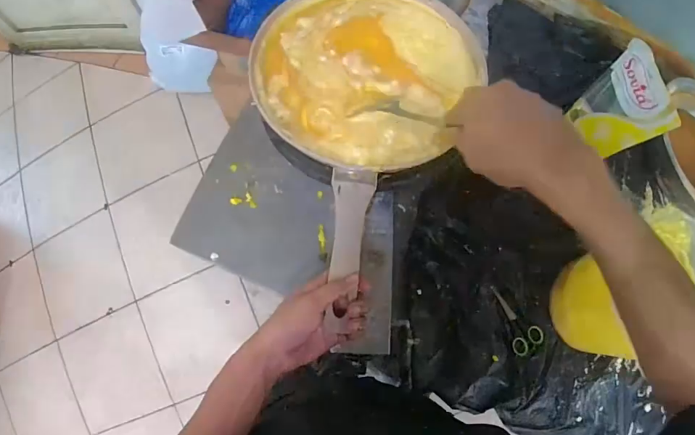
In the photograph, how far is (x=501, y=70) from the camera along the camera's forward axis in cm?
79.6

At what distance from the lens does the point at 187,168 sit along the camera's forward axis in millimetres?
1569

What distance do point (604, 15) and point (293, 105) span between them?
76.9 centimetres

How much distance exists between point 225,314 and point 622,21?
4.781 ft

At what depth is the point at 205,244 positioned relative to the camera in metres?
0.696

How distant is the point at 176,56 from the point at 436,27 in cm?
110.9

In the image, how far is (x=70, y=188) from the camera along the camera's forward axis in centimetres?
149.8

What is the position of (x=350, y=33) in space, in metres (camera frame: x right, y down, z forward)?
(0.006, -0.257, 0.581)

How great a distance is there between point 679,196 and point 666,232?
318 mm

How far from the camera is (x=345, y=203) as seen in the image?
20.06 inches

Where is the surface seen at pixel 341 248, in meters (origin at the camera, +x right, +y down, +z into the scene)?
(-0.007, 0.035, 0.495)

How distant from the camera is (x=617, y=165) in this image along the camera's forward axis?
29.62 inches

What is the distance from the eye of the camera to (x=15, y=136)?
1490 mm

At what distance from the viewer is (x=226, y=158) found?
0.738 m

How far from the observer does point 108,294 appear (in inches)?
56.28

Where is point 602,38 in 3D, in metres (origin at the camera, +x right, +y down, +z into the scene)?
(0.561, -0.435, 0.831)

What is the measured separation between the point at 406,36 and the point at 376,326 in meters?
0.415
